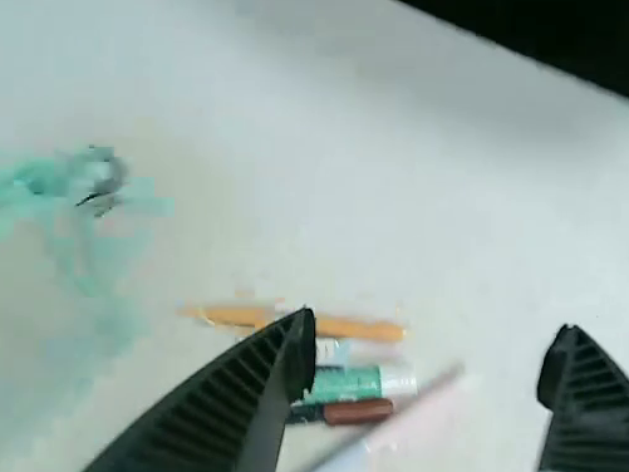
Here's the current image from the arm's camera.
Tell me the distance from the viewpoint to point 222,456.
3.6 in
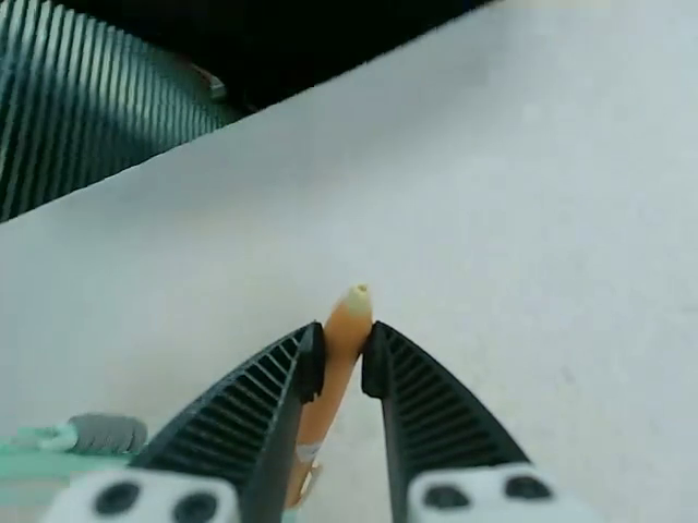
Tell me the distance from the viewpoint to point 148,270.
17.8 in
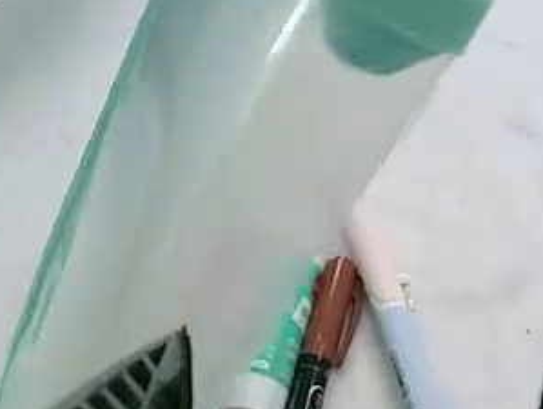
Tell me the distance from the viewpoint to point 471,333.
10.1 in
